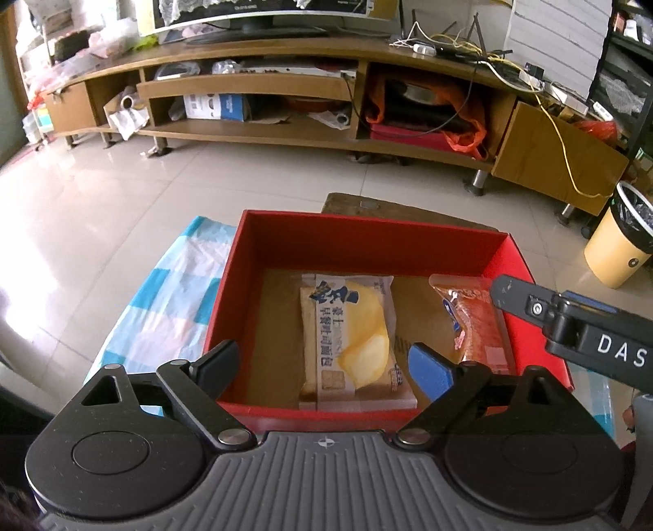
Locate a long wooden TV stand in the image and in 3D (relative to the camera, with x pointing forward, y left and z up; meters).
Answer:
[253,135], at (0.801, 0.208, 0.407)

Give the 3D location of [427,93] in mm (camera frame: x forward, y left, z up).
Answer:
(704, -281, 505)

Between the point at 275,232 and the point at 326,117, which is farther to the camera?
the point at 326,117

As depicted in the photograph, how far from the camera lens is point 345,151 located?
96.2cm

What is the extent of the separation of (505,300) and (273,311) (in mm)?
208

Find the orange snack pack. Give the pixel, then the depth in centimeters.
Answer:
[474,323], 25.6 centimeters

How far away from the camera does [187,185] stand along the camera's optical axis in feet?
2.760

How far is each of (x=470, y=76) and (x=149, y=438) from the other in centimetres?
82.9

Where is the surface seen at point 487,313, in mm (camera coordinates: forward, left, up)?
(274, -162, -37)

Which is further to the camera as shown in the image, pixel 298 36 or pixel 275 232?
pixel 298 36

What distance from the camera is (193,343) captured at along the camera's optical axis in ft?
0.847

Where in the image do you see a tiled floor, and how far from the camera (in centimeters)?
(123, 196), 81.4 centimeters

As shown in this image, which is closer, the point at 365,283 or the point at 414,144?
the point at 365,283

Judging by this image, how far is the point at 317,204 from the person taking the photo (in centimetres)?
79.4

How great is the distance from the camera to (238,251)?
0.252m

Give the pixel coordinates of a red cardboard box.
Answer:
(367,241)

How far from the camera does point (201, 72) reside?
0.699 meters

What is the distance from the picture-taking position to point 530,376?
77 millimetres

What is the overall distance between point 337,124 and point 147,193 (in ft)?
2.057

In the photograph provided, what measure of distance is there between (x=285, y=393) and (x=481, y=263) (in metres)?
0.252

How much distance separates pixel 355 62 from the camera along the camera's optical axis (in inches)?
25.26

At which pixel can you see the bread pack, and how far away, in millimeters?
(351, 339), 251 millimeters

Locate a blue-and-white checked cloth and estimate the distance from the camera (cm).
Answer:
[176,294], 29.0 cm
